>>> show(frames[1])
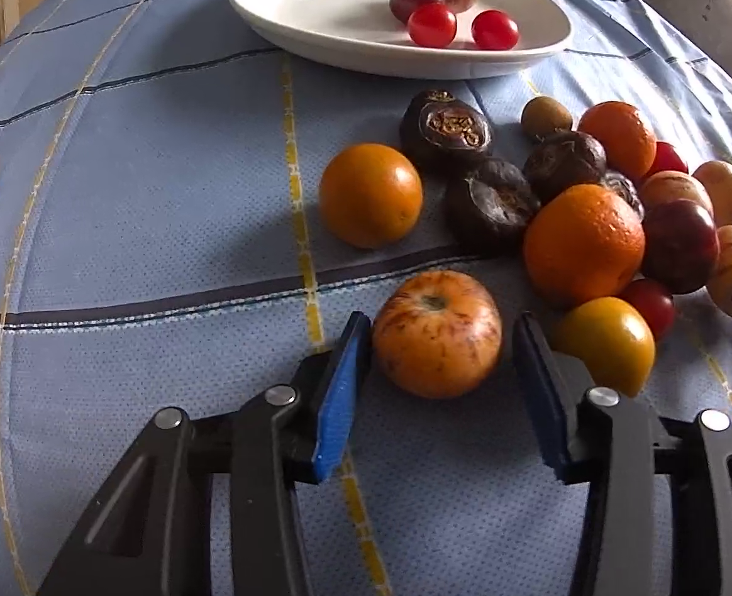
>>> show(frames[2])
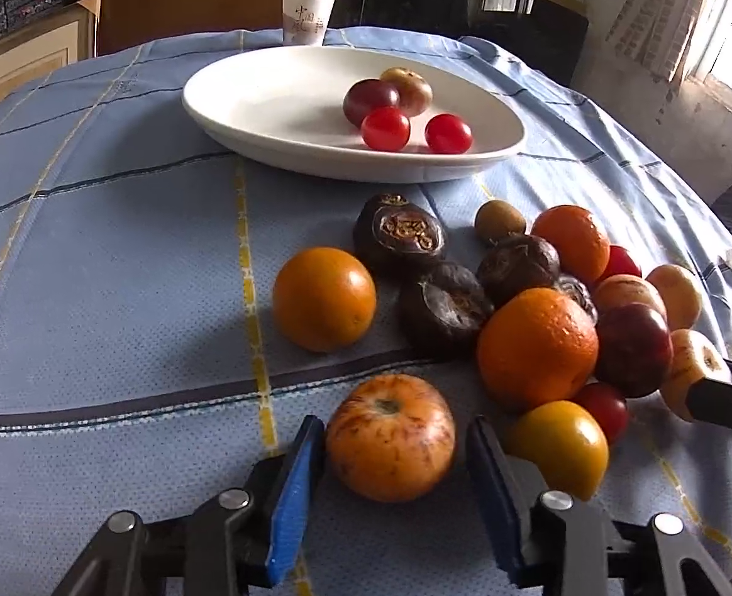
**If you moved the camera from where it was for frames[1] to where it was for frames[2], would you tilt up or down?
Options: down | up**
up

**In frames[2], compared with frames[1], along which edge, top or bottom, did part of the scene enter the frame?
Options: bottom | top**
top

